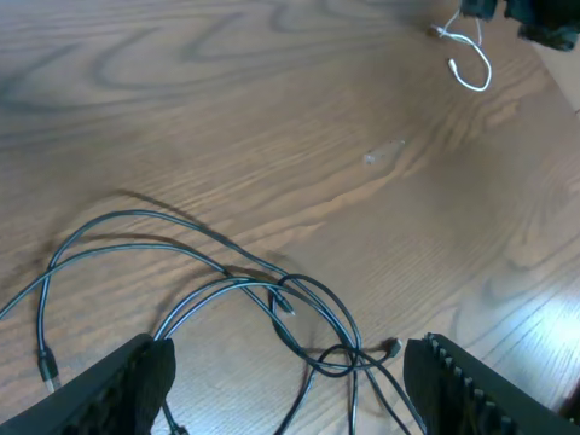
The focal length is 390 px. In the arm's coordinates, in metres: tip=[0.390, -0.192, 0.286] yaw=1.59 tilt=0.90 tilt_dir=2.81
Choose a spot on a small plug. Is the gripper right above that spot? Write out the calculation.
Small plug: at (48, 367)
Going straight down, the gripper lands at: (155, 364)
Error right in the image ≈ -0.081 m
Error up in the image ≈ -0.004 m
Image right, in the arm's axes = (cos(yaw), sin(yaw)) = (cos(1.59), sin(1.59)) = (-0.019, 1.000)
Image up, in the arm's axes = (-sin(yaw), cos(yaw)) = (-1.000, -0.019)
Move = error right × image right + error up × image up = -0.081 × (-0.019, 1.000) + (-0.004) × (-1.000, -0.019) = (0.006, -0.081) m
Target = tip + move = (0.390, -0.192) + (0.006, -0.081) = (0.396, -0.273) m
Distance to move = √(0.006² + (-0.081)²) = 0.081 m
Lined up (within 0.02 m)? 0.081 ≥ 0.02, so no
